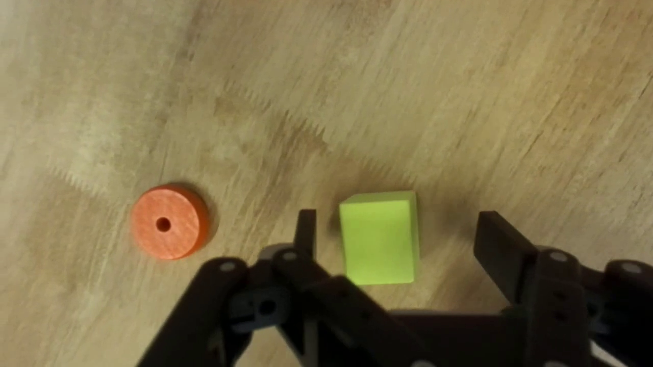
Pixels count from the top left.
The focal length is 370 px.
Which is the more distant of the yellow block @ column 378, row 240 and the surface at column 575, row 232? surface at column 575, row 232
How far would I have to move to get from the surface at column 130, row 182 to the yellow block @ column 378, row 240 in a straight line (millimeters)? 131
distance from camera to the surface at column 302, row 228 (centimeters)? 14.1
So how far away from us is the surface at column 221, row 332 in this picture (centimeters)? 8.9
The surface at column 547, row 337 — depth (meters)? 0.077
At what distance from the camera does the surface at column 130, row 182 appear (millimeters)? 191
